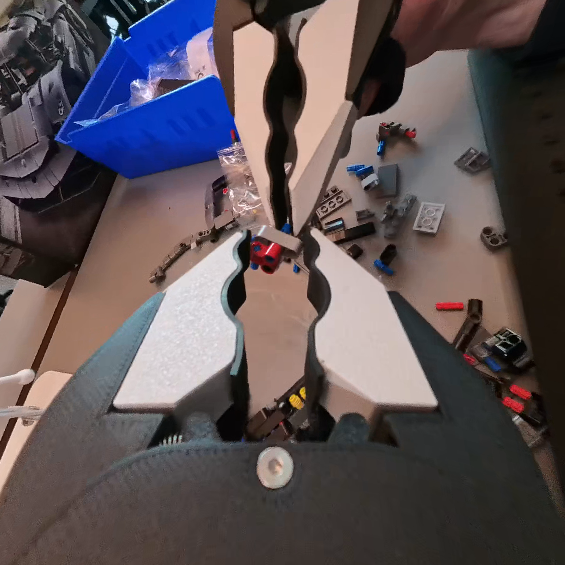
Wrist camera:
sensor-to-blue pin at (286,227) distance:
148 millimetres
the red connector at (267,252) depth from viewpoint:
137 millimetres
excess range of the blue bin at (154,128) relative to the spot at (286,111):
170 millimetres
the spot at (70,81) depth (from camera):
415 millimetres
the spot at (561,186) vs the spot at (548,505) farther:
the spot at (561,186)
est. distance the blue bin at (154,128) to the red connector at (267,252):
285 millimetres
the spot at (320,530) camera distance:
45 millimetres
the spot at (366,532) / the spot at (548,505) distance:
32 millimetres
